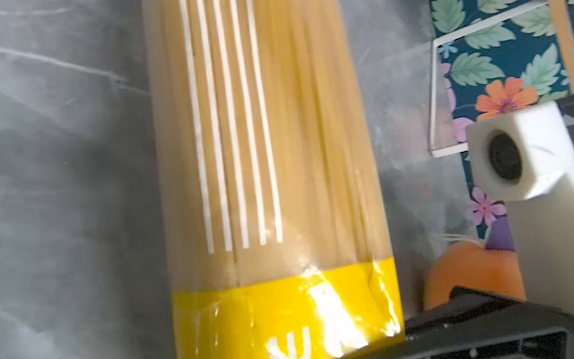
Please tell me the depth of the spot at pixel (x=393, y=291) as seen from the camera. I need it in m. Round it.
0.16 meters.
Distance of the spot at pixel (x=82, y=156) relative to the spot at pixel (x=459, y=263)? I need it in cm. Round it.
About 31 centimeters.
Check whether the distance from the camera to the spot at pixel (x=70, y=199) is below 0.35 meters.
yes
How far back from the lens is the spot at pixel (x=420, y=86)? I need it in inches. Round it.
The depth is 22 inches.
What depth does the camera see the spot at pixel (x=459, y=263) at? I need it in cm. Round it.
37 centimeters, roughly.
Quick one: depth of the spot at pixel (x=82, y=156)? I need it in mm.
Its depth is about 169 millimeters.
